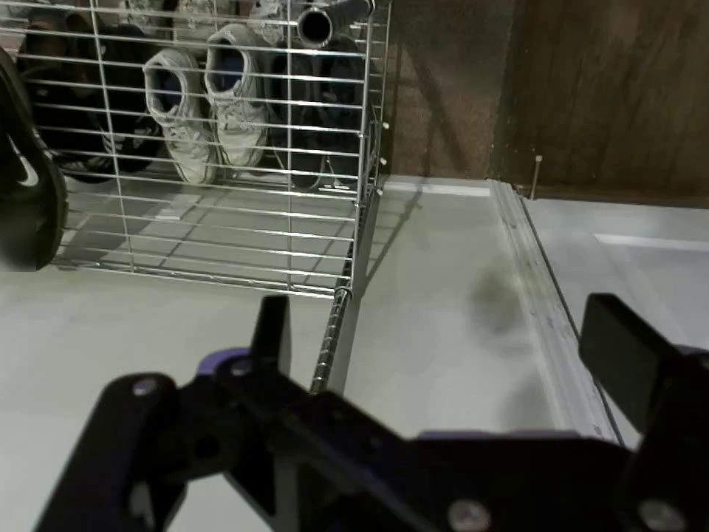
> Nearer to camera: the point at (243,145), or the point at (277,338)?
the point at (277,338)
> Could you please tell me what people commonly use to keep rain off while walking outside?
An umbrella
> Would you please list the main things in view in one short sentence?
There is a wire rack holding several shoes, a pale wall, a brown surface, and a dark gripper.
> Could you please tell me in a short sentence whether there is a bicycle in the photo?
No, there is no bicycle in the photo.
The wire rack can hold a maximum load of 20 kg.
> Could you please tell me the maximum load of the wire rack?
It is 20 kg.
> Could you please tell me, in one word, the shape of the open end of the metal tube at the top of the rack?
Round
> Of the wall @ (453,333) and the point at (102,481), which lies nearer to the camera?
the point at (102,481)
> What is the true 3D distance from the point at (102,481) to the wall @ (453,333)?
739 mm
